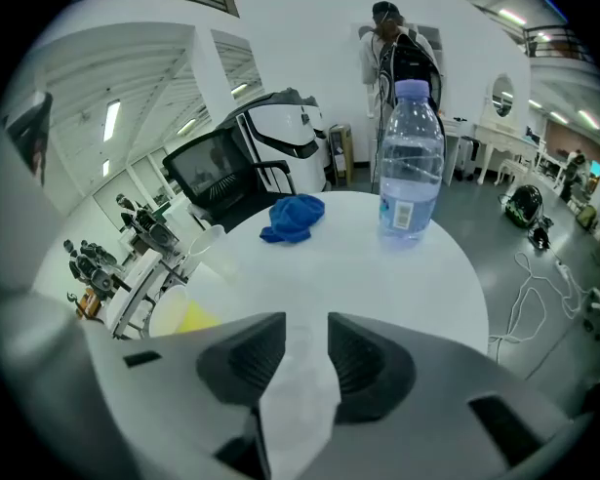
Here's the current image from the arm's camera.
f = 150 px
Farther one, point (218,166) or the bottle @ (411,158)? Answer in a sentence. The more distant is point (218,166).
I need to know: is point (326,181) over 100 in from the camera? no
Is point (258,127) less than 60 in away from where the picture was taken? yes
What distance separates point (397,181) from the camera in inches? Tell me briefly. 4.8 in from the camera.
Which of the two, point (183,220) or point (316,196), is further from the camera? Answer in a sentence. Point (183,220) is the more distant one.
Camera-to-point (406,281) range in inches? Tell me briefly. About 5.8 in from the camera.
how far apart the bottle @ (411,158) and point (258,127)
Measure in inches. Tell me briefly. Estimated: 40.6 in.
